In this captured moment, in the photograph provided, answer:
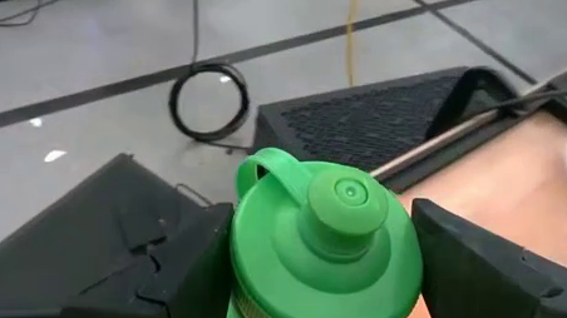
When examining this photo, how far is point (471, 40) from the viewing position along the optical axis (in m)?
2.235

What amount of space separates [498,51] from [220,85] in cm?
156.1

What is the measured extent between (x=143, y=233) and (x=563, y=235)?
0.555 m

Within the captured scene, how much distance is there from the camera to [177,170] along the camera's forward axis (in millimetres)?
1356

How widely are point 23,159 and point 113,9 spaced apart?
919mm

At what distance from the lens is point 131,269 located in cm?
7.0

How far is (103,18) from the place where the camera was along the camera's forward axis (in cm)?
181.8

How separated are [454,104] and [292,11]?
1794mm

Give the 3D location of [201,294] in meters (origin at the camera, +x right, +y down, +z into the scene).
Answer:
(-0.015, 0.025, 0.076)

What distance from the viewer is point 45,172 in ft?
4.171

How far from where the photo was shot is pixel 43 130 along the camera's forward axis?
1.371m

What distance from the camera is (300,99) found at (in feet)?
2.719

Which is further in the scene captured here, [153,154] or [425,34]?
[425,34]

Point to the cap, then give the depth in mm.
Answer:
[331, 205], 83 mm

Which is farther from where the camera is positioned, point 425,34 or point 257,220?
point 425,34

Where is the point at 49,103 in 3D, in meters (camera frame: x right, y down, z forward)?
(-0.847, -0.202, 1.453)

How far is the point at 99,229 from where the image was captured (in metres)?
0.641
